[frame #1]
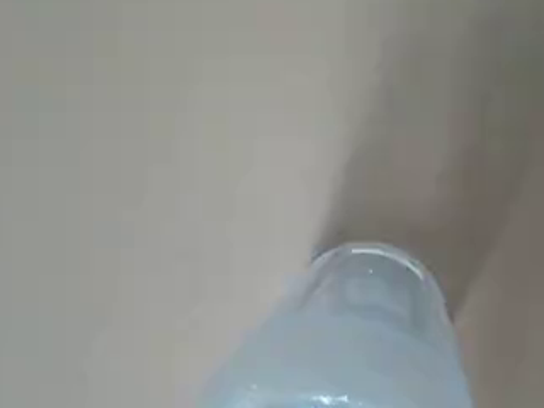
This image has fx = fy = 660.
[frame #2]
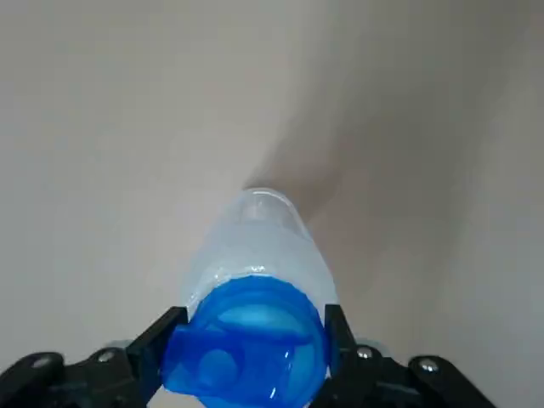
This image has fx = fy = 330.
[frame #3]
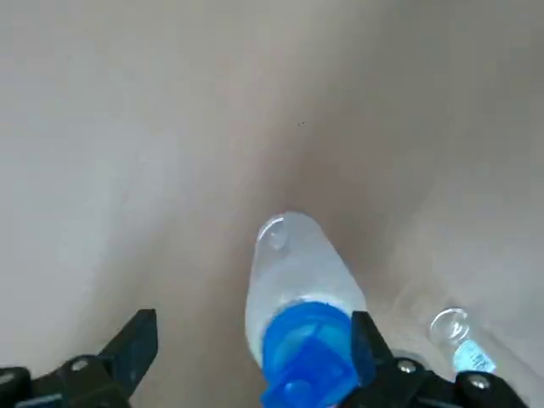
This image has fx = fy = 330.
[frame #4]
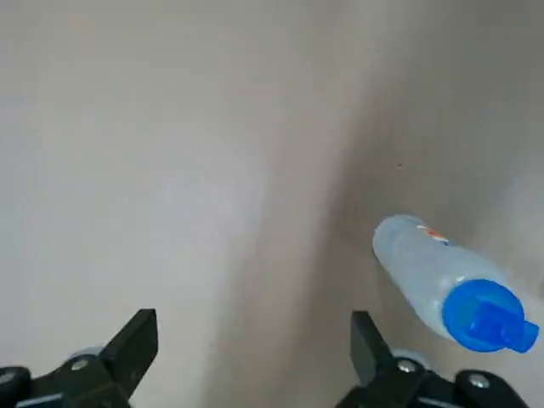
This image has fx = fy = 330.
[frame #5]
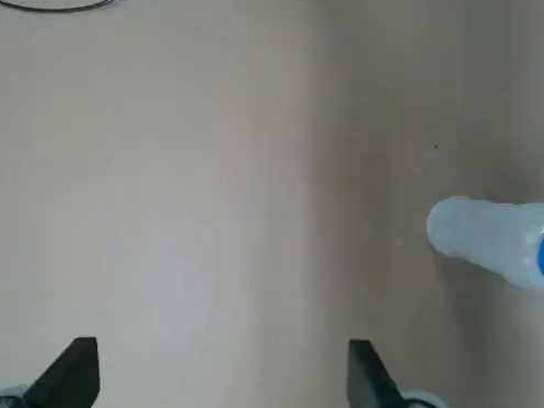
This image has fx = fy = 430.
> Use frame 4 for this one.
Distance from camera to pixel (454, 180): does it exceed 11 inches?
Yes.
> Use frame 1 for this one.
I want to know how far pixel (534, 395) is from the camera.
About 13.8 inches.
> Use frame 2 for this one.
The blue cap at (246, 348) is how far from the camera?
About 5.1 inches from the camera.
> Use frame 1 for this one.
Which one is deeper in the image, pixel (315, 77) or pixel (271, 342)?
Pixel (315, 77) sits farther back.
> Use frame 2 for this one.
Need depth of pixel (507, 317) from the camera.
That's 14.4 inches.
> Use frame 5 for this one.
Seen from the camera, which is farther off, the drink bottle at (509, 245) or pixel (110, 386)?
Looks like pixel (110, 386).
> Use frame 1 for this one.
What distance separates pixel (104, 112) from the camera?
15.2 inches from the camera.
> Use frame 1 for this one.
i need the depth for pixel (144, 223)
Maybe 15.1 inches.
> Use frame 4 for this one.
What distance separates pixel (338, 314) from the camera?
About 21.4 inches from the camera.
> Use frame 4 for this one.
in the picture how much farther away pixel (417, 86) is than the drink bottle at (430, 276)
Around 5.8 inches, I think.
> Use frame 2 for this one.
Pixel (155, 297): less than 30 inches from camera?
Yes.
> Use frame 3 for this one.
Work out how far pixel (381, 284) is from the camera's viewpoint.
That's 17.2 inches.
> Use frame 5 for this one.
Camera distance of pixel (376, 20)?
Somewhere near 23.7 inches.
